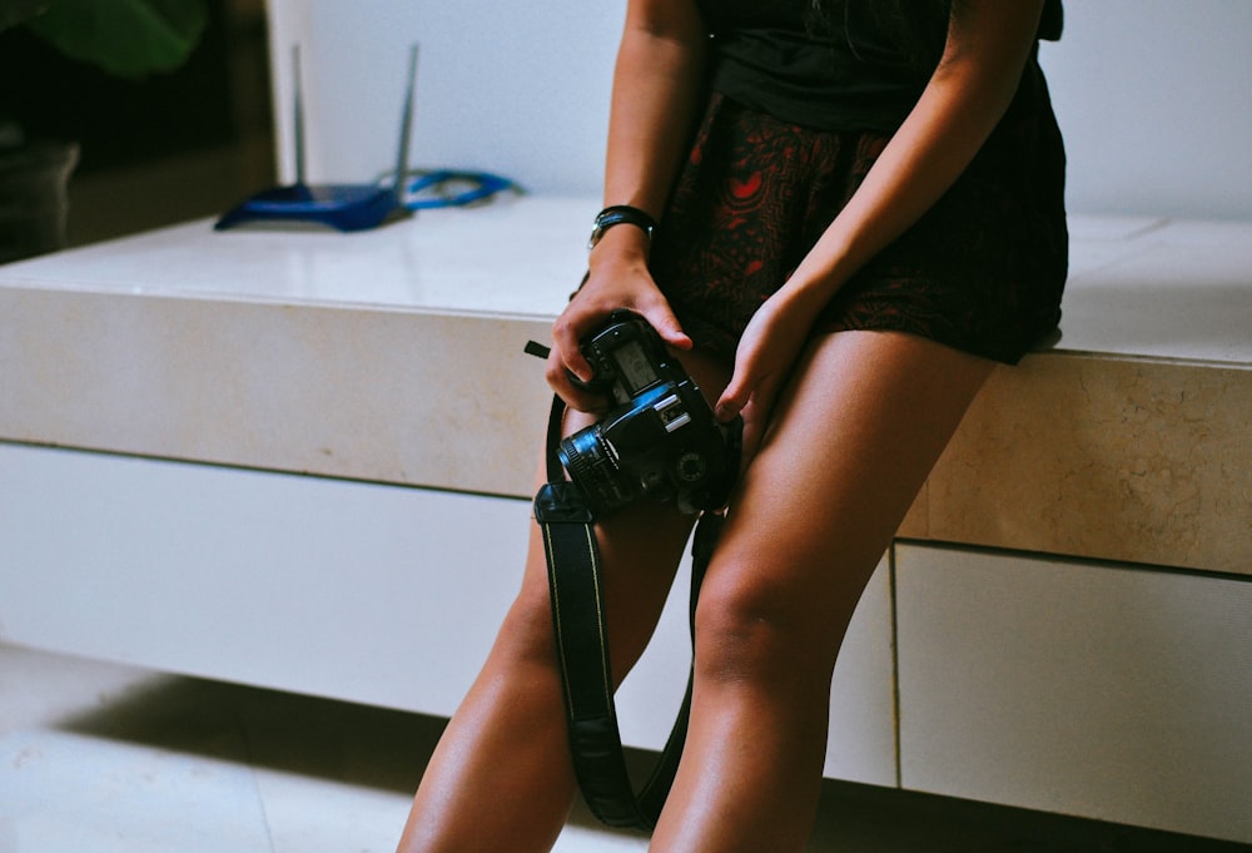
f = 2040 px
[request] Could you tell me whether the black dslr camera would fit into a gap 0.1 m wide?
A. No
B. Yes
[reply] A
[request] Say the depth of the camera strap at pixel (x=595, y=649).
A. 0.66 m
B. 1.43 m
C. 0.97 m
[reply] B
